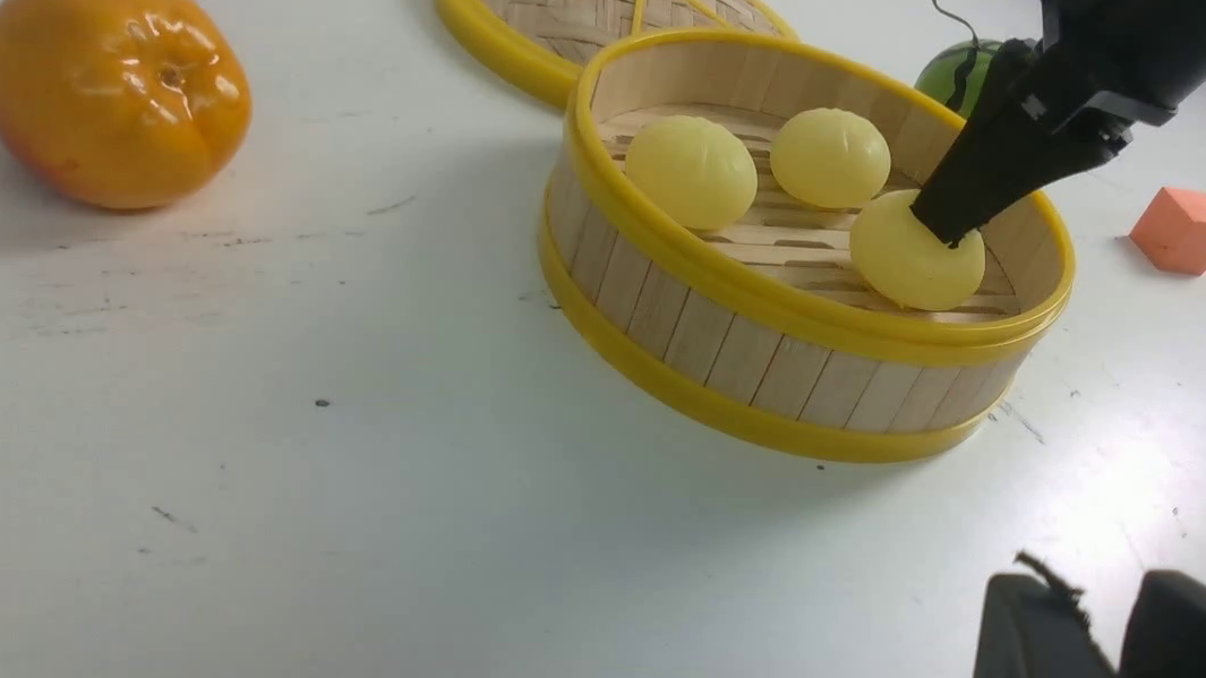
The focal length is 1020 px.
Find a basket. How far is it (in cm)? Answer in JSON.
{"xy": [737, 318], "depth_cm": 35.2}
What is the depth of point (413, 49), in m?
0.52
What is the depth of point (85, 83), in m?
0.32
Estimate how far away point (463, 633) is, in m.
0.29
